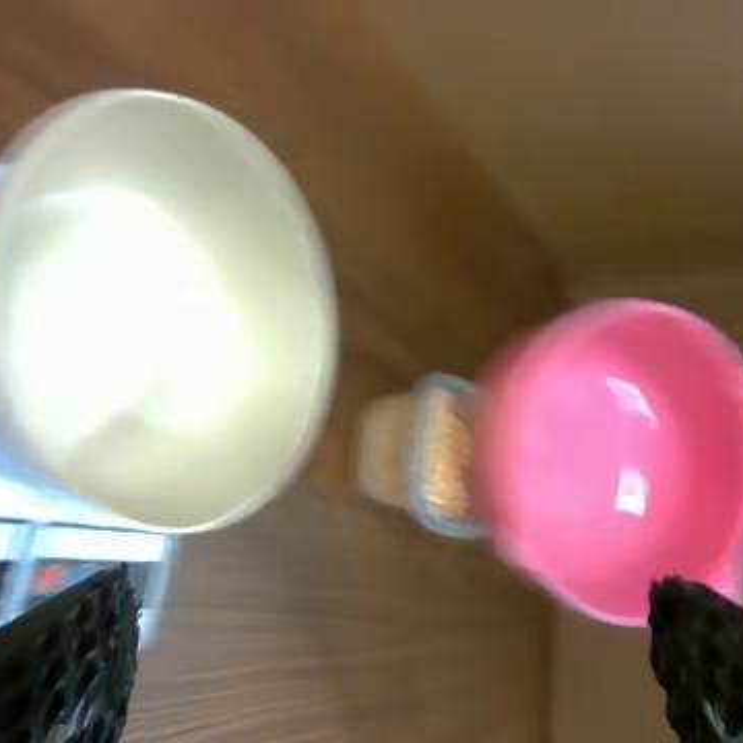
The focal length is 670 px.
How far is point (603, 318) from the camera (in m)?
0.150
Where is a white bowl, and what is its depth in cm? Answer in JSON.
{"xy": [145, 298], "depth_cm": 31.0}
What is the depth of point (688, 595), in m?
0.092
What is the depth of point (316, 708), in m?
0.467
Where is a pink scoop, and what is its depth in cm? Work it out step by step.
Location: (622, 446)
Edges: (624, 300), (624, 624)
Size in pixels = 624 - 300 = 324 px
Real size ≈ 7.2 cm
Depth = focal length * real size / size in pixels = 670 * 7.2 / 324 = 14.9 cm
